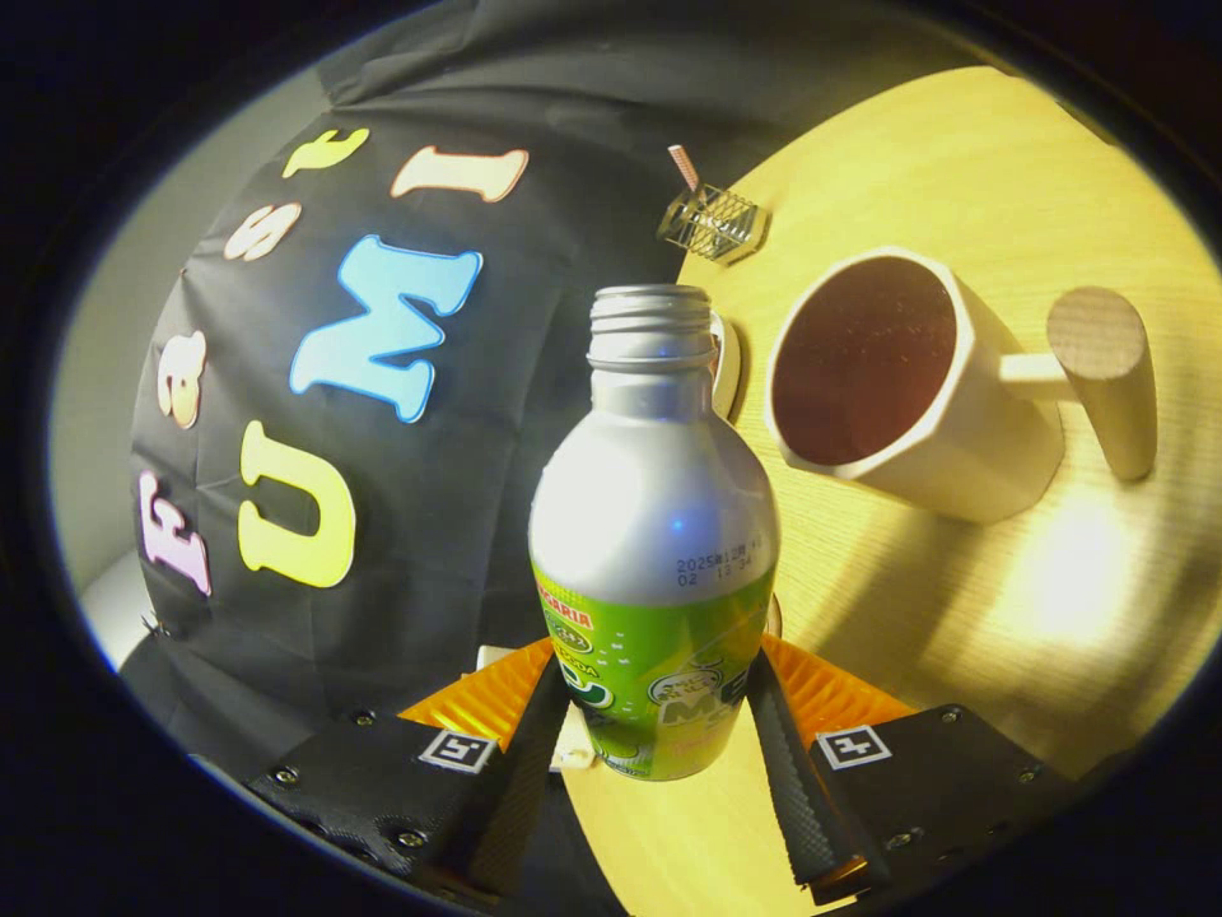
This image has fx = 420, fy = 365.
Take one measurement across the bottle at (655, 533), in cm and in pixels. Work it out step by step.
Physical size ≈ 5.7 cm
Edge pixels: (530, 533), (778, 533)
Size in pixels = 778 − 530 = 248 px
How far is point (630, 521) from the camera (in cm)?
8.0
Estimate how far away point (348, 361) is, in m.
0.52
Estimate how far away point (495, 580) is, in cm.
64.3
